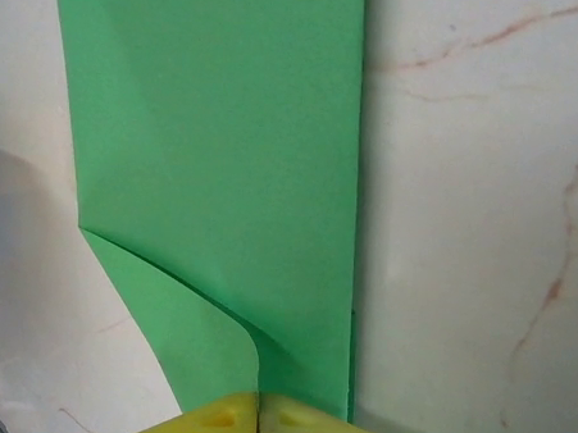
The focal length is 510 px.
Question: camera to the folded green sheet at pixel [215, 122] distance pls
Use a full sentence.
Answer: From the lens, the folded green sheet at pixel [215, 122] is about 4.0 inches away.

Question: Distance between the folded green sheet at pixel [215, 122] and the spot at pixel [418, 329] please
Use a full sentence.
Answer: The vector from the folded green sheet at pixel [215, 122] to the spot at pixel [418, 329] has a length of 2.2 inches.

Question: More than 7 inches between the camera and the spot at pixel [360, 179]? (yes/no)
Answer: No

